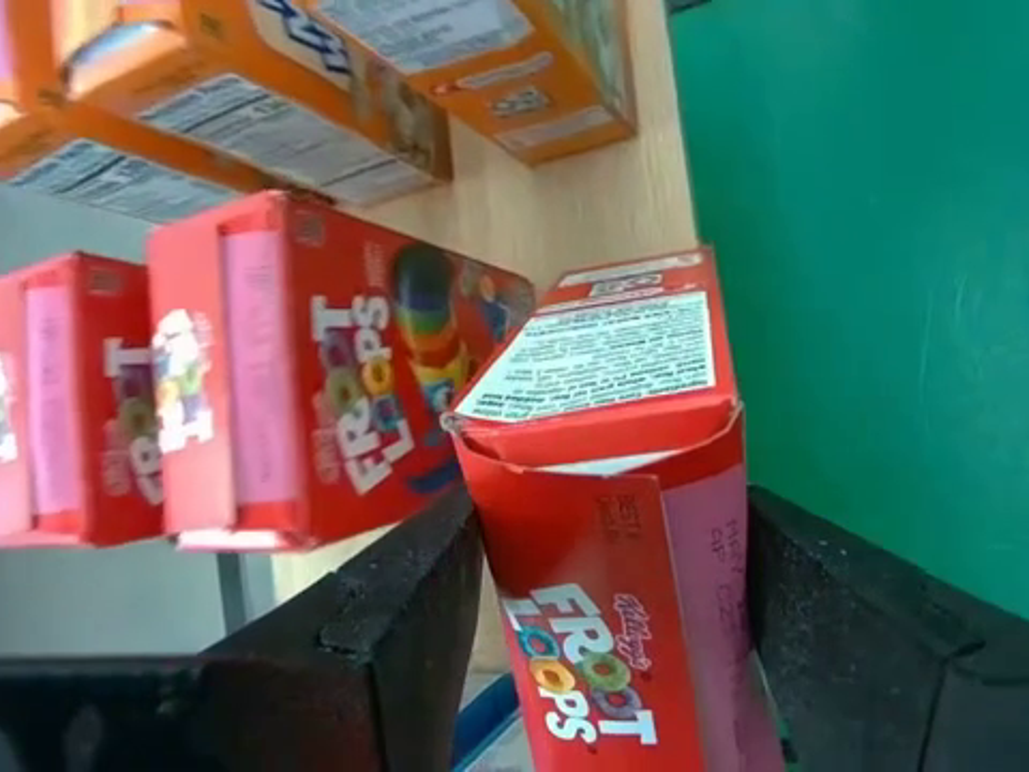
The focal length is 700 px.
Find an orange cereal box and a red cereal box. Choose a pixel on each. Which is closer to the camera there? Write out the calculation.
Orange cereal box: at (56, 149), depth ≈ 19.1 cm
Red cereal box: at (333, 324), depth ≈ 15.1 cm
Depths: 15.1 < 19.1
Closer: red cereal box
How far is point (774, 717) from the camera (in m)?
0.10
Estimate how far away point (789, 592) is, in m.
0.09
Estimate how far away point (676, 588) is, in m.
0.09
